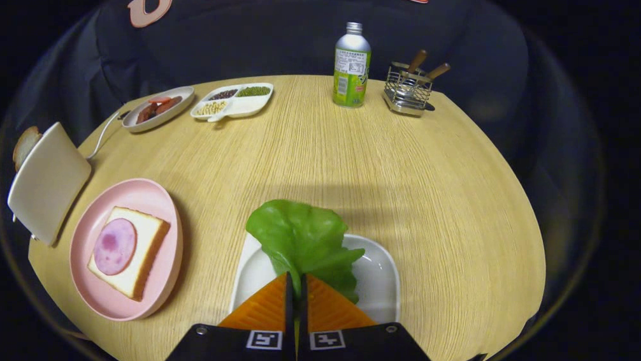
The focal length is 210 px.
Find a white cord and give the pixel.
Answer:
[101, 135]

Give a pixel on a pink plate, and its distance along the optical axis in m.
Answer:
[165, 209], 0.187 m

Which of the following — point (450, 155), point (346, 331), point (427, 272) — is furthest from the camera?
point (450, 155)

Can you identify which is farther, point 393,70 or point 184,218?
point 393,70

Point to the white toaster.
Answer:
(49, 180)

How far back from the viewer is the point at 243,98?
36.7 cm

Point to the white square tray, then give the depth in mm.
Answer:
(378,273), 167 mm

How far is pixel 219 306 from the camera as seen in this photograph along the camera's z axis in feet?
0.449

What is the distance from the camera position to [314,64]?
0.549 meters

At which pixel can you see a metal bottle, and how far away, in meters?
(352, 67), 0.299 meters

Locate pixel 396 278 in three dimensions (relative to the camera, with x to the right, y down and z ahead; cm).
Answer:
(6.8, 9.5, 15.4)

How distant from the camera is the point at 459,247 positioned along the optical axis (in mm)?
188

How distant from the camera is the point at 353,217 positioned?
21.3 centimetres

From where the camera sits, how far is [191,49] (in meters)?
0.490

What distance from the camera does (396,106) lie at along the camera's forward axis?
0.354 m

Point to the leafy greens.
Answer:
[302, 238]

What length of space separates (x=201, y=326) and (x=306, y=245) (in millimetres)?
98

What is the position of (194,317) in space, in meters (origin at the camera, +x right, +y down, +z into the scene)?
(-0.111, 0.142, 0.123)

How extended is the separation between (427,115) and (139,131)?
24.40 inches

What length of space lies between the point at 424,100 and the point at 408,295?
14.37 inches

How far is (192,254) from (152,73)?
94.8 centimetres

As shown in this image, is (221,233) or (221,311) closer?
(221,311)

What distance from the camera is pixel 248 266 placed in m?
0.162
